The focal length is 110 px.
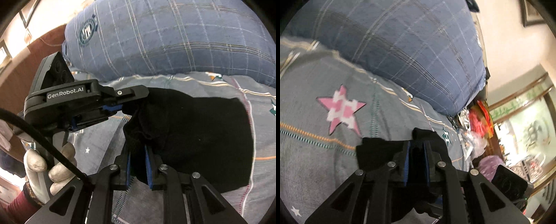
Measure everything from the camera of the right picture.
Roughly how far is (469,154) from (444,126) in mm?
354

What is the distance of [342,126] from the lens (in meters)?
0.132

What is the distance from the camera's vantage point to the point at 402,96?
1.079 ft

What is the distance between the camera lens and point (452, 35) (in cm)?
28.3

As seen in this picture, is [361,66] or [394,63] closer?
[361,66]

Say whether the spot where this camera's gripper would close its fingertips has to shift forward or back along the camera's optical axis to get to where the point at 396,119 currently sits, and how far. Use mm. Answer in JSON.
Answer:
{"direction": "forward", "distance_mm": 120}

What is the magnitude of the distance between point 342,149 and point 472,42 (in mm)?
567

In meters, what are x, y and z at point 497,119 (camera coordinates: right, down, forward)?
(1.217, 0.074, 1.281)

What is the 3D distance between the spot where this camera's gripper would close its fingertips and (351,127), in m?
0.107

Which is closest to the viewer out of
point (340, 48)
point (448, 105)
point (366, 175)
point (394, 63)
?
point (366, 175)

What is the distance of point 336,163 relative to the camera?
9.8cm

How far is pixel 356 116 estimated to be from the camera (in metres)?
0.163

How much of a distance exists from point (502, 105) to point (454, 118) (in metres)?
1.166

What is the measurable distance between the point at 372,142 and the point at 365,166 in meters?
0.041

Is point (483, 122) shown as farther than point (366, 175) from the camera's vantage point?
Yes

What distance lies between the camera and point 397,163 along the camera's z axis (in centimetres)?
7.8

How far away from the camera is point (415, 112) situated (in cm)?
34.9

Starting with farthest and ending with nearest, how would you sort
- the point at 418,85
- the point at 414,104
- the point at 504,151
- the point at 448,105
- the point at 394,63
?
the point at 504,151, the point at 448,105, the point at 418,85, the point at 414,104, the point at 394,63

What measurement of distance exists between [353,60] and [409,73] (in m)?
0.188

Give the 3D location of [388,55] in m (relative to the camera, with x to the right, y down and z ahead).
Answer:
(-0.081, -0.168, 0.257)

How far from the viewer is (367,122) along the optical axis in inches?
6.97

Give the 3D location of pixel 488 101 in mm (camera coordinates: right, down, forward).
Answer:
(1106, -215, 1380)

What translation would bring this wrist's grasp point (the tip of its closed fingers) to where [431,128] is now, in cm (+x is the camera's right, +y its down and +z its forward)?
(5.0, 1.3, 24.3)

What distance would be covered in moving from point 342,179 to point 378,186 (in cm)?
9.3

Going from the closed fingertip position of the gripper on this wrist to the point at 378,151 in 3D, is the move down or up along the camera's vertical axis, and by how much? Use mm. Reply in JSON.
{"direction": "down", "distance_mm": 20}

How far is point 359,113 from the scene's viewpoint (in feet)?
0.565

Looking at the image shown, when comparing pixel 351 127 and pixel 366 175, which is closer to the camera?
pixel 366 175
